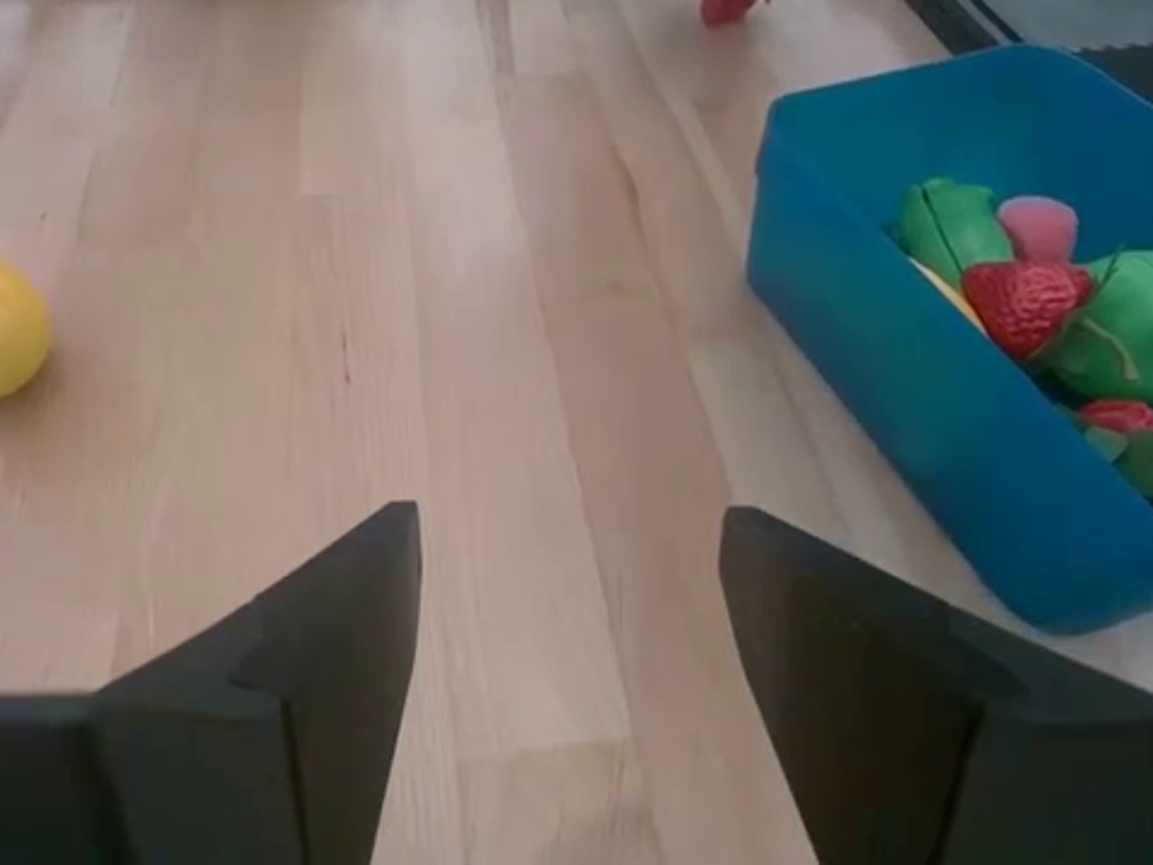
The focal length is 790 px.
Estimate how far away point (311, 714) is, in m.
0.062
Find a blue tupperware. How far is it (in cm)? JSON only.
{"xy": [1007, 118], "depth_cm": 29.6}
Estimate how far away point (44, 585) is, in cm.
23.2
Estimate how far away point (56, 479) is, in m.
0.254
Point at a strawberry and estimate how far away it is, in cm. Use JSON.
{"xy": [1024, 291], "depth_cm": 23.8}
